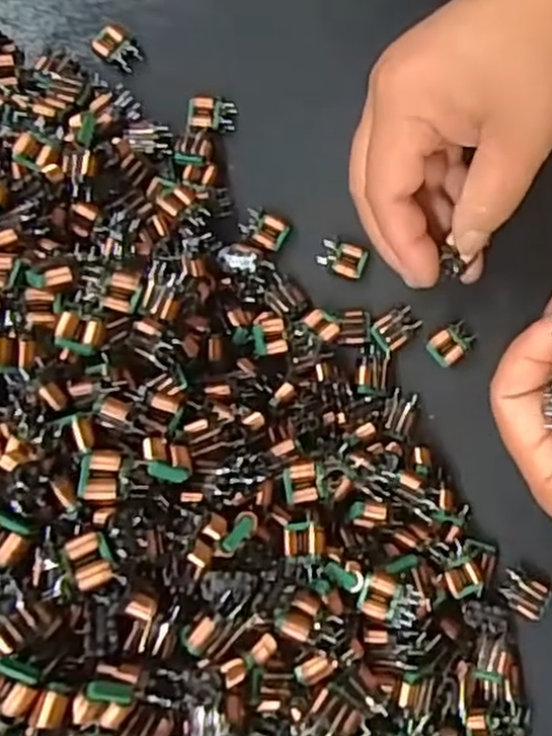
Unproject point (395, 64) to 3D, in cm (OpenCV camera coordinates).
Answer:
(4.2, -10.7, 25.2)

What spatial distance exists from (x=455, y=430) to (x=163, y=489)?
0.128 meters

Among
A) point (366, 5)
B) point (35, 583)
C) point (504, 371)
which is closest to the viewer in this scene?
point (35, 583)

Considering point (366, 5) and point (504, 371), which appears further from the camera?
point (366, 5)

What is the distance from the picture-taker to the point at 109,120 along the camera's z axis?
0.317 metres

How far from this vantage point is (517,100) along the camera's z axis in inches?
9.55

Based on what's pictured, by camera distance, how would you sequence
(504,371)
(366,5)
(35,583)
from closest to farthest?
(35,583) → (504,371) → (366,5)

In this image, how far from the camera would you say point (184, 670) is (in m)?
0.245

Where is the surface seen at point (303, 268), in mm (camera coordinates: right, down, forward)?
(13, -44, 326)

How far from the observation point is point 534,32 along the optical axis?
0.232m

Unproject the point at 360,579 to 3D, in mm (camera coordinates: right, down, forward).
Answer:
(31, 72, 271)

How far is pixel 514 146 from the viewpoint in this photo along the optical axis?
25.2 cm

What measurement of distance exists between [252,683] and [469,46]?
219 mm

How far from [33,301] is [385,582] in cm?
15.5

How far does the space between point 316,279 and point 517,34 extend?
0.133 m

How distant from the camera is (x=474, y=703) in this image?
0.300 metres

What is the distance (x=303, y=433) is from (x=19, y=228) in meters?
0.128

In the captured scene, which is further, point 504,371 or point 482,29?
point 504,371

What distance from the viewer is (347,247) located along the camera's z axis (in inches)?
12.56

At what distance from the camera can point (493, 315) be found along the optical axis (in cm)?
31.6

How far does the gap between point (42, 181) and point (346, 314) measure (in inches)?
5.04

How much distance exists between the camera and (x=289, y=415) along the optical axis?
0.301 metres
